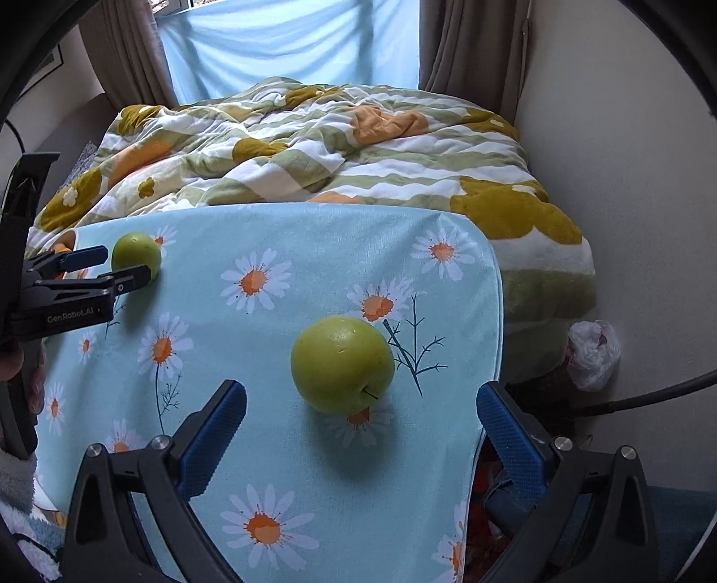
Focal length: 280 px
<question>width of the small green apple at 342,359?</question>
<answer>approximately 5.1 centimeters</answer>
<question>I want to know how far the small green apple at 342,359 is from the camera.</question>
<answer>approximately 12.8 centimeters</answer>
